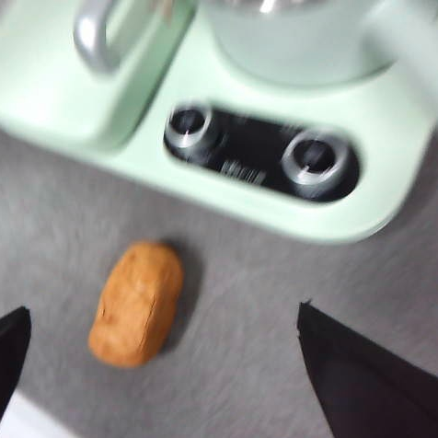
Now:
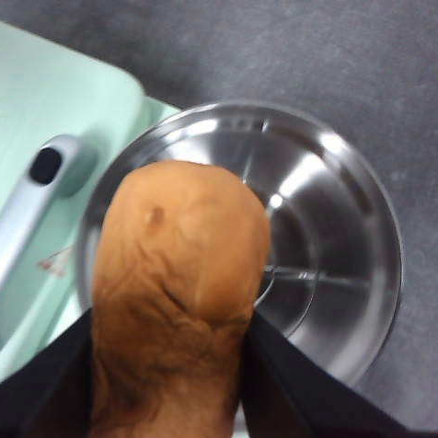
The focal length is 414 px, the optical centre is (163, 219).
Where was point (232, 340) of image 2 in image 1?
on the gripper
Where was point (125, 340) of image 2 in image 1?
moved
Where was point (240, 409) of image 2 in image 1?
on the gripper
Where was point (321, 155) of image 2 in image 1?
out of view
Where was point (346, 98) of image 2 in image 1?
out of view
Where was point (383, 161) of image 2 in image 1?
out of view
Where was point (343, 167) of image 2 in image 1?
out of view
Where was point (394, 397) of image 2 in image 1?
out of view
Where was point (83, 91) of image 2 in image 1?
out of view
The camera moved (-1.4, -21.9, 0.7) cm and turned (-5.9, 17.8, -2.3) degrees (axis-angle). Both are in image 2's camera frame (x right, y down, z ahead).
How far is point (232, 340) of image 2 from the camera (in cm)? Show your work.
Same point in image 1: it moves with the camera, so can't triangulate
Estimated depth ≈ 9.6 cm
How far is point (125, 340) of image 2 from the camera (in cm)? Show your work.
Same point in image 1: it moved, so can't triangulate
Estimated depth ≈ 9.3 cm
